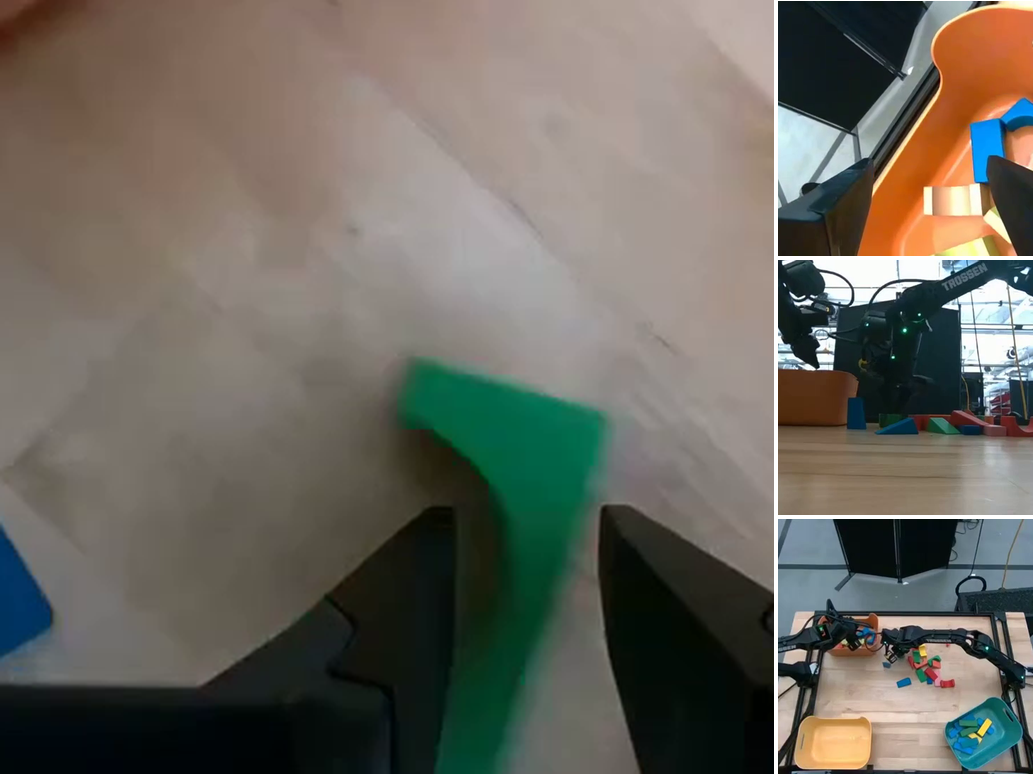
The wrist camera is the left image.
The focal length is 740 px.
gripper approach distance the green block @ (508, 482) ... 0.8 cm
